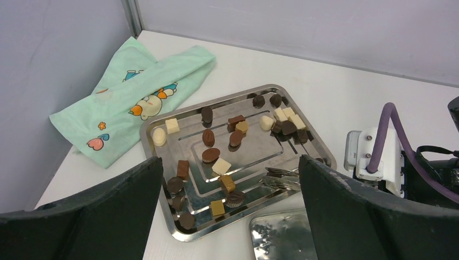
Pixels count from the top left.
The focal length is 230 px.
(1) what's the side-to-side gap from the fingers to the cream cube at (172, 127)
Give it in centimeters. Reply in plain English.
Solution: The left/right gap between the gripper fingers and the cream cube at (172, 127) measures 11.9 cm to the left.
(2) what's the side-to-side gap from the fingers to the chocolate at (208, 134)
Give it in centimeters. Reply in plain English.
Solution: The left/right gap between the gripper fingers and the chocolate at (208, 134) measures 4.8 cm to the left.
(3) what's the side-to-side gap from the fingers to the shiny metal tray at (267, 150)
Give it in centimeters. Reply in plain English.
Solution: The left/right gap between the gripper fingers and the shiny metal tray at (267, 150) measures 7.4 cm to the right.
